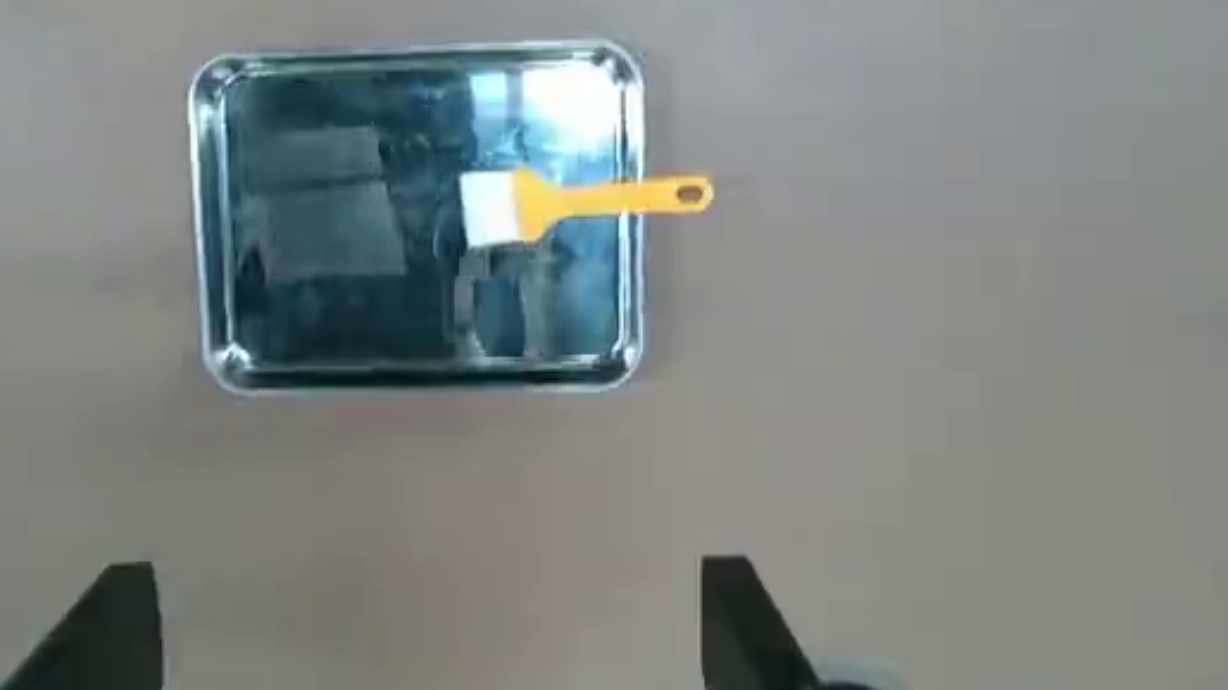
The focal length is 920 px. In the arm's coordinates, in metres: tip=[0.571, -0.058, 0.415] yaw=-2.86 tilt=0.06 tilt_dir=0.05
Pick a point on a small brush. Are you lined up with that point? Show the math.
Small brush: pixel (510, 203)
Spot straight below the gripper: (519, 263)
Error right in the picture ≈ -0.005 m
Error up in the picture ≈ 0.037 m
Picture right, in the arm's axes = (cos(yaw), sin(yaw)) = (cos(-2.86), sin(-2.86)) = (-0.961, -0.278)
Picture up, in the arm's axes = (-sin(yaw), cos(yaw)) = (0.278, -0.961)
Move = error right * picture right + error up * picture up = -0.005 * (-0.961, -0.278) + 0.037 * (0.278, -0.961) = (0.015, -0.034) m
Goal = tip + move = (0.571, -0.058) + (0.015, -0.034) = (0.586, -0.092) m
Distance to move = sqrt(0.015^2 + (-0.034)^2) = 0.037 m
Lined up (within 0.02 m)? 0.037 >= 0.02, so no
